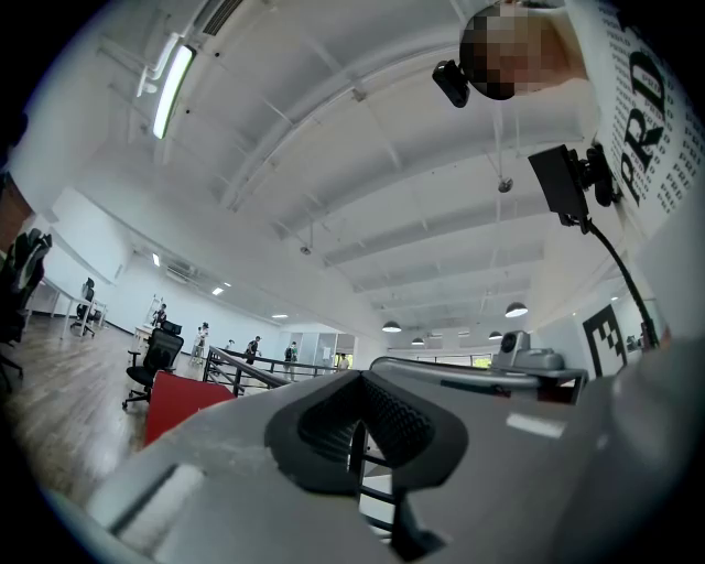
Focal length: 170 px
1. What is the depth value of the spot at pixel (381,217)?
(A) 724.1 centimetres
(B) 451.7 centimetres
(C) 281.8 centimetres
C
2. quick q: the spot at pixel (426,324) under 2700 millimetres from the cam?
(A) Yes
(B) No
B
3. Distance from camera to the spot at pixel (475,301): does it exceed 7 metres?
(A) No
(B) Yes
A
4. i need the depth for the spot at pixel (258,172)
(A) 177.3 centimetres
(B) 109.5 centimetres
A
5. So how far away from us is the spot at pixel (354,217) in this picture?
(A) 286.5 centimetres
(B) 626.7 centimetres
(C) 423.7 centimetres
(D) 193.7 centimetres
A
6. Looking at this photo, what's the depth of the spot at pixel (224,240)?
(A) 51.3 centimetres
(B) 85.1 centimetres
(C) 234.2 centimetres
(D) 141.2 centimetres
C
